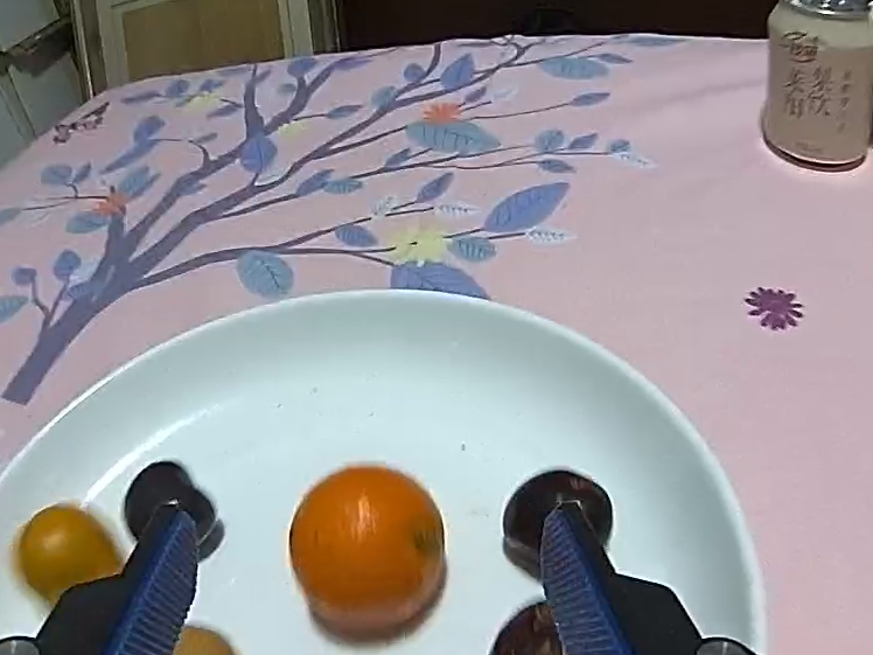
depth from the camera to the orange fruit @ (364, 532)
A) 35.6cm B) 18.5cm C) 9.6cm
B) 18.5cm
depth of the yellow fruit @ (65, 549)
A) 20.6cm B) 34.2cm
A) 20.6cm
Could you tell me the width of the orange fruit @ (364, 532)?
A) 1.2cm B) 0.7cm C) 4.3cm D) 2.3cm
C) 4.3cm
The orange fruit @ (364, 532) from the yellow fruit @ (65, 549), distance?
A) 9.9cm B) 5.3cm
A) 9.9cm
